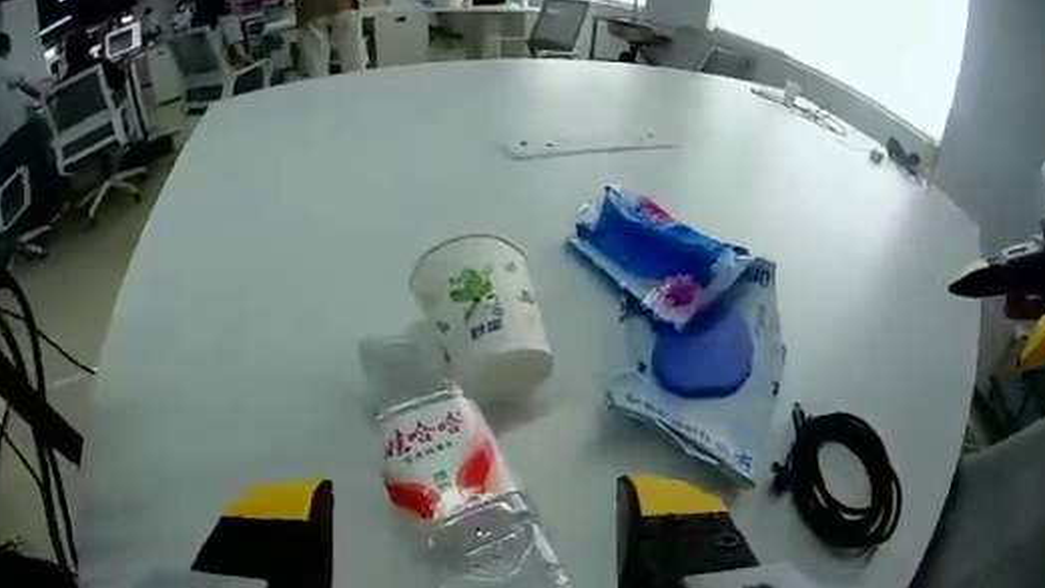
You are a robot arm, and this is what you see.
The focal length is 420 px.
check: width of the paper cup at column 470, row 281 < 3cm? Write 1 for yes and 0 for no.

0

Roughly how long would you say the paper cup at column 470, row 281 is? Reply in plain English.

My estimate is 9.5cm.

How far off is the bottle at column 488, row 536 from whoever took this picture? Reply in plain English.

I'd say 13.3cm.

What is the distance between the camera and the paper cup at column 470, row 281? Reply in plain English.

Depth: 22.4cm.

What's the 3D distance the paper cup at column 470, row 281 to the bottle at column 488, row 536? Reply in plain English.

~13.0cm

